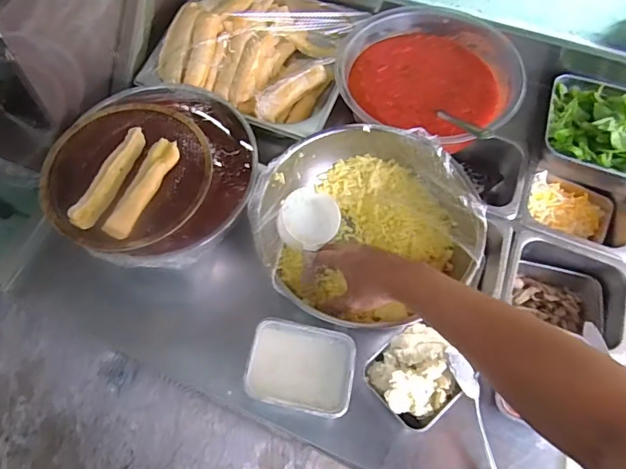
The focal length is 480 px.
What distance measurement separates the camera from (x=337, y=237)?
0.770 meters

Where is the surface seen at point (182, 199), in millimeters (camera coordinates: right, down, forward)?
(-192, -52, 674)

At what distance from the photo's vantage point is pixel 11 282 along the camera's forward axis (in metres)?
0.707

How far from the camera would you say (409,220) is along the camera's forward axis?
72.6 cm

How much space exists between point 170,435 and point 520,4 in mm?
2047

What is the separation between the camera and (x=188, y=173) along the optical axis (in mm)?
690

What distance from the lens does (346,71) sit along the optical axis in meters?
0.834

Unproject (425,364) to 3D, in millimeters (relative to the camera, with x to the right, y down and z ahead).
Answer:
(142, 165, 643)

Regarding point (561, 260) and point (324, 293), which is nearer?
point (324, 293)

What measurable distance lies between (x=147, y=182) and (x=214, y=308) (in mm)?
238

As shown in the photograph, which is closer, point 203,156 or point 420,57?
point 203,156

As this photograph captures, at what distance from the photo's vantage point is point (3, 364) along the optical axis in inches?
54.58

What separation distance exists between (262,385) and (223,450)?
2.815 ft

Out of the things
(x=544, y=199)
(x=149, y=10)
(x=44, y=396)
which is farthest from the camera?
(x=44, y=396)

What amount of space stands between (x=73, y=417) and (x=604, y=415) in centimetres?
138.6

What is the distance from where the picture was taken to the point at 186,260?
67.0 centimetres

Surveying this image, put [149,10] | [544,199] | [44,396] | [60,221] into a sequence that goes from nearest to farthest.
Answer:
[60,221]
[149,10]
[544,199]
[44,396]

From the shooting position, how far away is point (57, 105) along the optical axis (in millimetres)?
697

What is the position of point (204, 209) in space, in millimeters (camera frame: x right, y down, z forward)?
(-171, -40, 727)

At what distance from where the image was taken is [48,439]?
4.323ft

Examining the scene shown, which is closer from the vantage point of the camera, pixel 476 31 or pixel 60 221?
pixel 60 221

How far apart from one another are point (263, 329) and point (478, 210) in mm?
333

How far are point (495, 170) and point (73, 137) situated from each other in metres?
0.748
